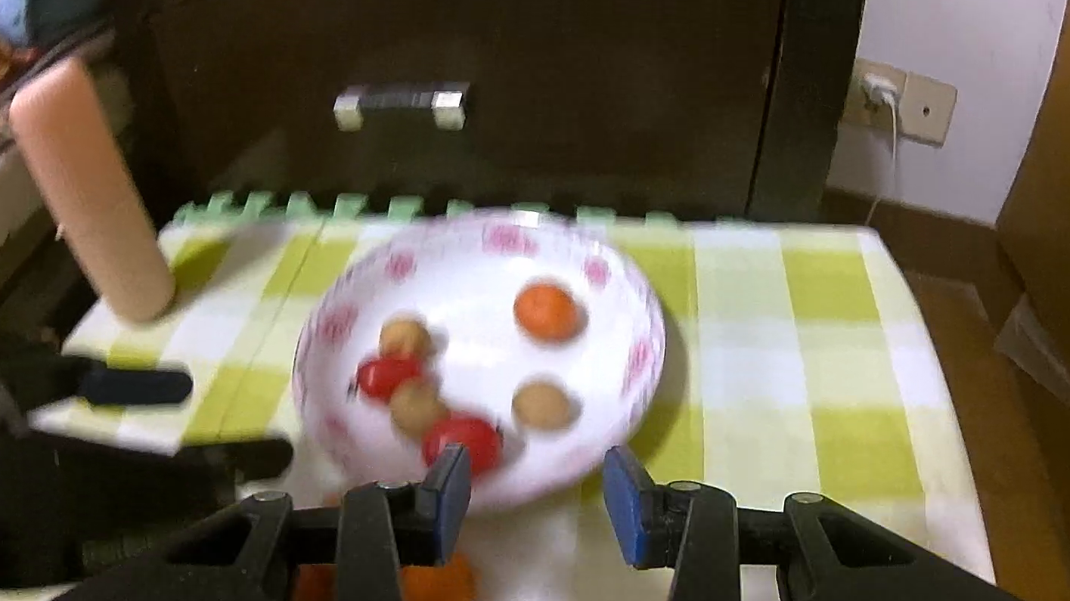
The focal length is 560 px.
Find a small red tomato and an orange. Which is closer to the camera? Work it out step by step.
Small red tomato: pixel (485, 445), depth: about 23.3 cm
Orange: pixel (544, 309), depth: about 28.6 cm
Compare the depths: 23.3 < 28.6
Closer to the camera: small red tomato
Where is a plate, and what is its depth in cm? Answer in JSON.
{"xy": [456, 271], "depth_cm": 33.0}
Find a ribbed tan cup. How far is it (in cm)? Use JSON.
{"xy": [78, 169], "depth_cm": 24.5}
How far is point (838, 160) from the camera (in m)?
0.687
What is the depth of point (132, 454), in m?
0.114
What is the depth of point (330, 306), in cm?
29.7
